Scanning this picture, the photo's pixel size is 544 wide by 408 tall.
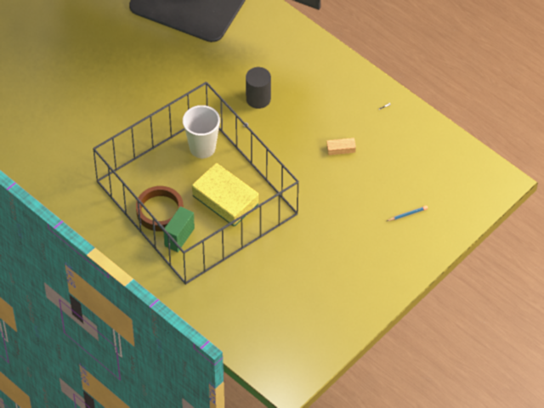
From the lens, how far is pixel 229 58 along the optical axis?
4.454 meters

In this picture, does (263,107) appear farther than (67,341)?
Yes

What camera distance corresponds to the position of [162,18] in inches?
177.24

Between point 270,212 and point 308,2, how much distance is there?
1.482 ft

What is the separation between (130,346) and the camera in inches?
146.91

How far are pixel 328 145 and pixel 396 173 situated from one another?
14.9 centimetres

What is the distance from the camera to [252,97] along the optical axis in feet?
14.277

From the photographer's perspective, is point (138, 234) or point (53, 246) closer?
point (53, 246)

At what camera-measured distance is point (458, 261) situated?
4.187 m

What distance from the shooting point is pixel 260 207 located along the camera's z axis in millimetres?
4112

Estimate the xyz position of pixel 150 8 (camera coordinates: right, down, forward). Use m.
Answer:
(-0.260, -0.417, 4.517)

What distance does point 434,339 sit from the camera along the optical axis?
15.961ft

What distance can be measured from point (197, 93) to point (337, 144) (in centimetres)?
32.3

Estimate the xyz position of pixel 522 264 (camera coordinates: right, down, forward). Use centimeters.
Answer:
(58.7, 14.3, 498.1)

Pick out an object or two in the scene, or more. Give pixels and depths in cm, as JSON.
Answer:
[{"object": "box", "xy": [179, 228], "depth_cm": 414.1}]

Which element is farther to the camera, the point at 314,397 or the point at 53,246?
the point at 314,397

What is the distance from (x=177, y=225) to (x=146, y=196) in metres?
0.126

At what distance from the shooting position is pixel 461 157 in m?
4.311
